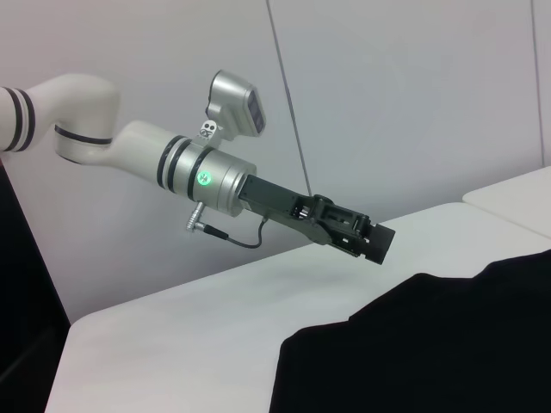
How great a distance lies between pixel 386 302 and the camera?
0.554 meters

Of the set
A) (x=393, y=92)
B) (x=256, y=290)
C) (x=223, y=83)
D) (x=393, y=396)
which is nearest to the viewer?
(x=393, y=396)

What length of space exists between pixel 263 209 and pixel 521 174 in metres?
0.549

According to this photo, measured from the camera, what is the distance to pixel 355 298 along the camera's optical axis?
588 millimetres

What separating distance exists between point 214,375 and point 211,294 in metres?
0.184

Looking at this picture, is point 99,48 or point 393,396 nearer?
point 393,396

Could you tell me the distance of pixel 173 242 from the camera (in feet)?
2.561

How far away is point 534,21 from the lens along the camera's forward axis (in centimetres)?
78.5

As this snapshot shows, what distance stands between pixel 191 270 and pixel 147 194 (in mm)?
137

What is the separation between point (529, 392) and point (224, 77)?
1.270 feet

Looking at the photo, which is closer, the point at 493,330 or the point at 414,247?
the point at 493,330

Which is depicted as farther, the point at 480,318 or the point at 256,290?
the point at 256,290

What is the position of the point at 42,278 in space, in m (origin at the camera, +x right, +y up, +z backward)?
(-0.351, -0.104, -0.778)

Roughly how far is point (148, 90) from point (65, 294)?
322 millimetres

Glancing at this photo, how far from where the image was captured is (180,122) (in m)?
0.732

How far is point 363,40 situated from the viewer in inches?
29.36

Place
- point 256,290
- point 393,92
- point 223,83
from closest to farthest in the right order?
point 223,83 → point 256,290 → point 393,92

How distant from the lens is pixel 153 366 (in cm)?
55.4

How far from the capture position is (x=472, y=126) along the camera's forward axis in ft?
2.692

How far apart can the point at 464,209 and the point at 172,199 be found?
42.3 centimetres

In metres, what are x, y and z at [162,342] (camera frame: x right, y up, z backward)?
(-0.135, -0.154, -0.596)

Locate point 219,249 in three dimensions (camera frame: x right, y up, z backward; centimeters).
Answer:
(-9.3, -6.5, -79.9)

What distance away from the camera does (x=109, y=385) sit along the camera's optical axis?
54.0 centimetres
